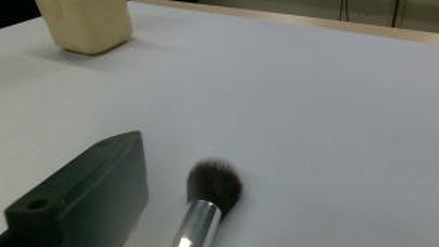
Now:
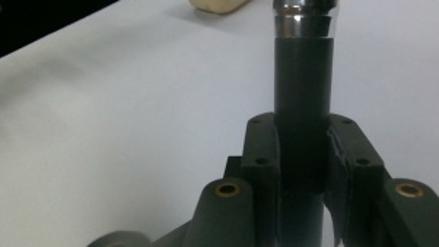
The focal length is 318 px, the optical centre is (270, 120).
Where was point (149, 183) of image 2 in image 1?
out of view
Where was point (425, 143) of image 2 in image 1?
[272, 148]
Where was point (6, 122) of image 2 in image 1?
out of view
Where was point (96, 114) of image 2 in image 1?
out of view
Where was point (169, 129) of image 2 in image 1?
[19, 159]
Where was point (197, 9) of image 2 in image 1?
[64, 50]
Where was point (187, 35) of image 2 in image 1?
[49, 73]
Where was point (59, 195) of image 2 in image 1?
out of view
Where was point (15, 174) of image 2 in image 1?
out of view
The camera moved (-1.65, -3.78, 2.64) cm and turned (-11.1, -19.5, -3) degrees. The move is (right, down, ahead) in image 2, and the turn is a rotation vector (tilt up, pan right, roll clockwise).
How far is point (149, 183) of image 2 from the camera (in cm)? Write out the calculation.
Same point in image 1: out of view, so can't triangulate
Estimated depth ≈ 23.1 cm
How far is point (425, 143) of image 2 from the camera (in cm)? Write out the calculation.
Same point in image 1: (272, 148)
Lens distortion: small
Corrected for the turn = (272, 148) rotated by (11.1, 19.5, 3) degrees = (385, 88)
Parallax in y = 88 - 143 = -55 px
Pixels from centre = 88 - 120 = -32 px
Depth = (focal length × move down - pixels from centre × move ahead) / parallax = (318 × (-3.78) - (-32) × 2.64) / (-55) = (-1202.04 - (-84.48)) / (-55) = -1117.56 / (-55) = 20.3 cm
